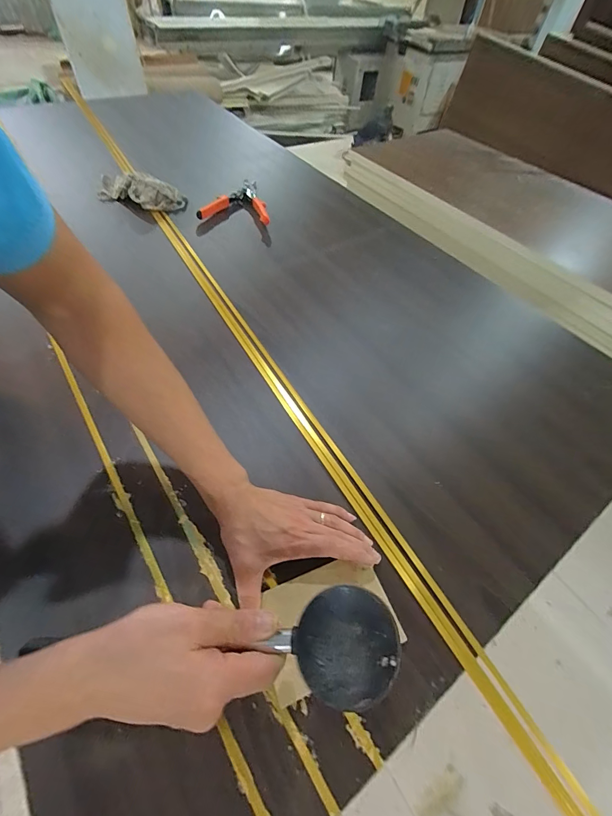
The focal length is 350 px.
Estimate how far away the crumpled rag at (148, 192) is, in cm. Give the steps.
Edges: (101, 181), (188, 202)
Actual span ≈ 21.9 cm
Span in pixels = √((188 - 101)² + (202 - 181)²) = 89 px
Depth = focal length × actual span / span in pixels = 350 × 21.9 / 89 = 86.1 cm
